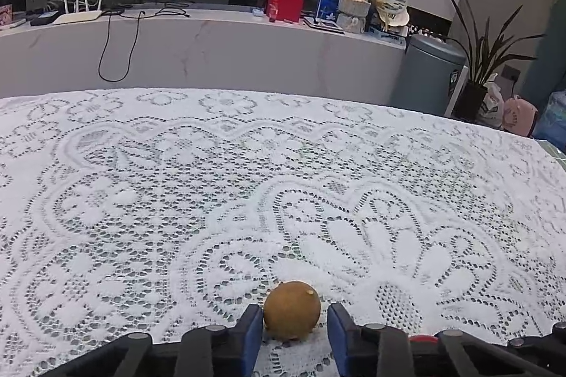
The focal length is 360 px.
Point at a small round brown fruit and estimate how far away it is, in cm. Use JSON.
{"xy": [291, 313], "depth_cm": 15.7}
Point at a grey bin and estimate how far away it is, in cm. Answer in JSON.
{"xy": [429, 72], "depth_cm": 125.7}
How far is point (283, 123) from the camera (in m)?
0.34
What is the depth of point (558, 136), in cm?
180.6
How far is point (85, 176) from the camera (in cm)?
22.7
